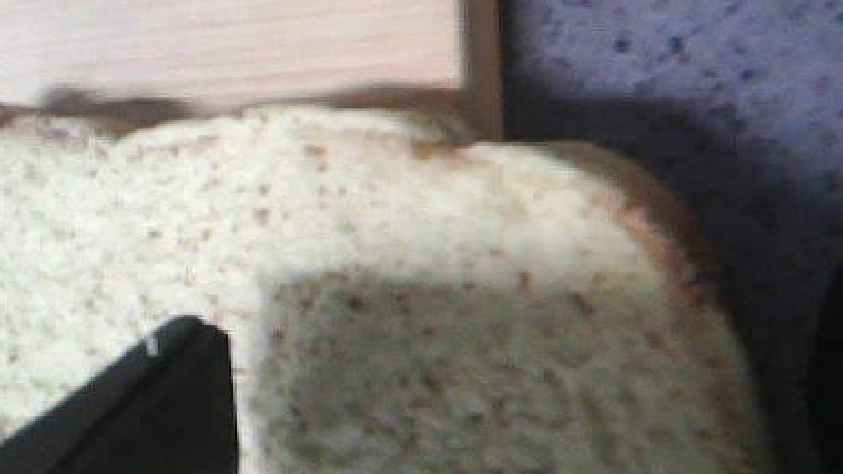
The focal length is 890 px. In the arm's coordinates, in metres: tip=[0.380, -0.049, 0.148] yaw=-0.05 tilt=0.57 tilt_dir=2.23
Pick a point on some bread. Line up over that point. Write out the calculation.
Bread: pixel (494, 387)
Where the gripper would land: (543, 363)
Error right in the image ~ -0.008 m
Error up in the image ~ -0.003 m
Image right, in the arm's axes = (cos(yaw), sin(yaw)) = (cos(-0.05), sin(-0.05)) = (0.999, -0.050)
Image up, in the arm's axes = (-sin(yaw), cos(yaw)) = (0.050, 0.999)
Move = error right * image right + error up * image up = -0.008 * (0.999, -0.050) + (-0.003) * (0.050, 0.999) = (-0.008, -0.003) m
Target = tip + move = (0.380, -0.049) + (-0.008, -0.003) = (0.372, -0.052) m
Distance to move = sqrt((-0.008)**2 + (-0.003)**2) = 0.009 m
Lined up before the move (within 0.02 m)? 0.009 < 0.02, so yes
